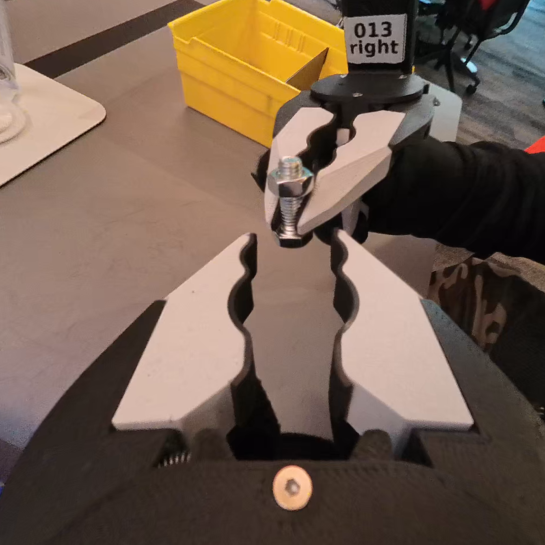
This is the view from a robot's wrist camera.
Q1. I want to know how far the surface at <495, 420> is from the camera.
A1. 6.0 cm or so.

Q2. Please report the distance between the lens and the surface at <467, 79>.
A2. About 240.4 cm from the camera.

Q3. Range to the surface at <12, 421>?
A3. The depth is 25.2 cm.

